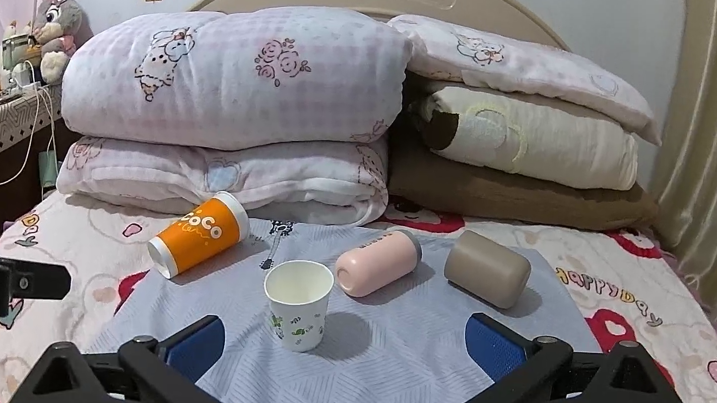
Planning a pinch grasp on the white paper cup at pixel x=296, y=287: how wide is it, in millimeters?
58
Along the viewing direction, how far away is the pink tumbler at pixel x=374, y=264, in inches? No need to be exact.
18
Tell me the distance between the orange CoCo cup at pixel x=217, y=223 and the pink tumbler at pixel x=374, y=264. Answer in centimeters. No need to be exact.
21
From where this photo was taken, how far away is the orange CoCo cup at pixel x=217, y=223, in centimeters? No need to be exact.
48
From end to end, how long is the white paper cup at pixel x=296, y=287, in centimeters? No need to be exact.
9
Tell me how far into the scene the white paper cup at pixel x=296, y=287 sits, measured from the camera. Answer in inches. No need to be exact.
15
